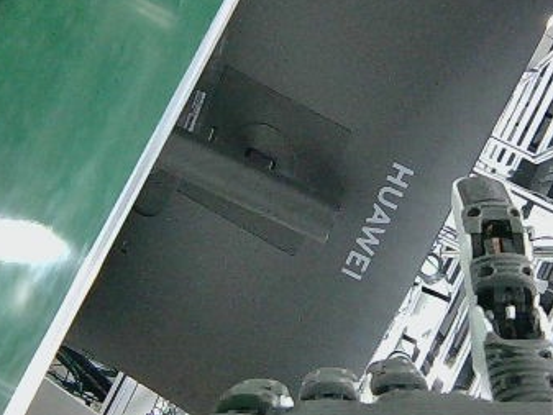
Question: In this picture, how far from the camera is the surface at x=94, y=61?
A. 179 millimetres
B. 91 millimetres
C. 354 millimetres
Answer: A.

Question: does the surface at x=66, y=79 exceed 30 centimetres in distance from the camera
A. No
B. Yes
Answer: A.

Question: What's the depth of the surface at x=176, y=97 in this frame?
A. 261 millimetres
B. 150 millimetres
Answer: A.

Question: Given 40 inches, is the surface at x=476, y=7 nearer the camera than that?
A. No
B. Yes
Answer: B.

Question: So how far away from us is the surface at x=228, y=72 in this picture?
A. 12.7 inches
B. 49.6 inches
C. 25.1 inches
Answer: C.

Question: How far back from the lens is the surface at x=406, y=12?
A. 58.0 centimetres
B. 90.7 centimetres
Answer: A.

